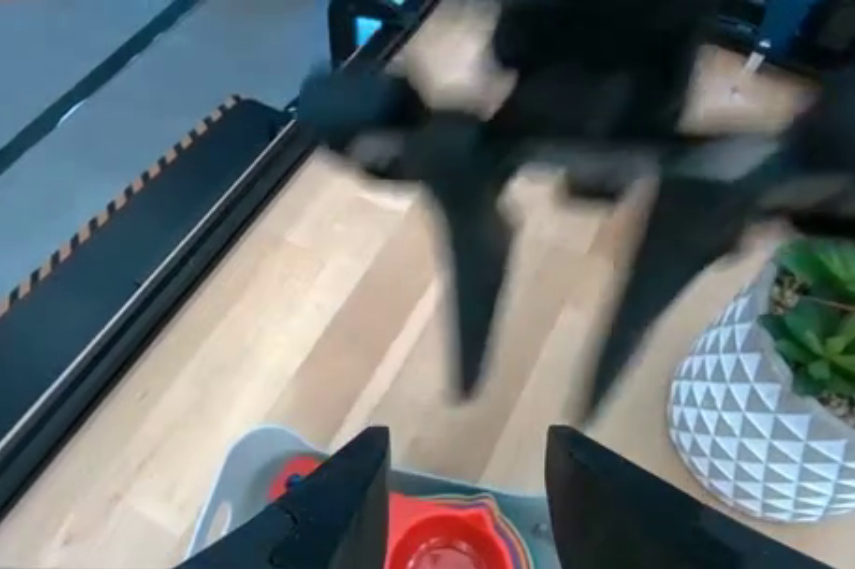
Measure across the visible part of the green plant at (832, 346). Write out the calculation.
Actual span ≈ 4.0 cm
Opposite edges: (825, 390), (839, 306)
Span in the image = √((839 - 825)² + (390 - 306)²) = 85 px
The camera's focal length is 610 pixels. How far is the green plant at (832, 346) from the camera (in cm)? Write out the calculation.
Depth = focal length × actual span / span in the image = 610 × 4.0 / 85 = 28.7 cm
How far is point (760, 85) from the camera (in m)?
0.57
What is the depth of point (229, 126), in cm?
173.5
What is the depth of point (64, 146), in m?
1.68
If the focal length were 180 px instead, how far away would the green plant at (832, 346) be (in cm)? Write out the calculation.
Depth = focal length × actual span / span in the image = 180 × 4.0 / 85 = 8.5 cm
